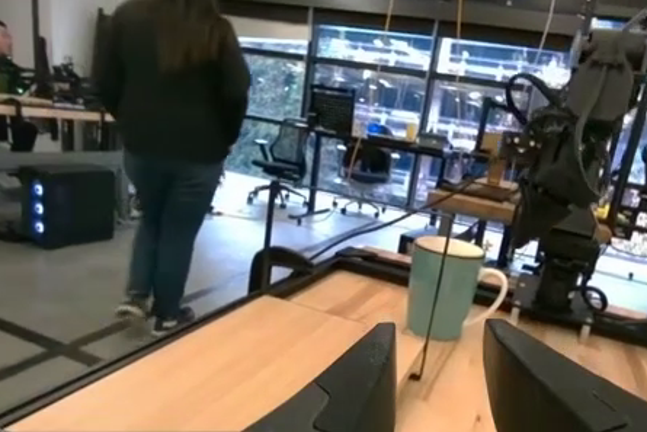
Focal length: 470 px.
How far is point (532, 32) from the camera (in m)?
4.166
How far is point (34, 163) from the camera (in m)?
2.729
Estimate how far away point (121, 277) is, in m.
2.553
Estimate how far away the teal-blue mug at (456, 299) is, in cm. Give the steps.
Physical span ≈ 12.9 cm
Edges: (452, 340), (463, 241)
Span in pixels = sqrt((463 - 452)^2 + (340 - 241)^2) = 100 px
Distance = focal length * physical span / span in pixels = 470 * 12.9 / 100 = 60.6 cm
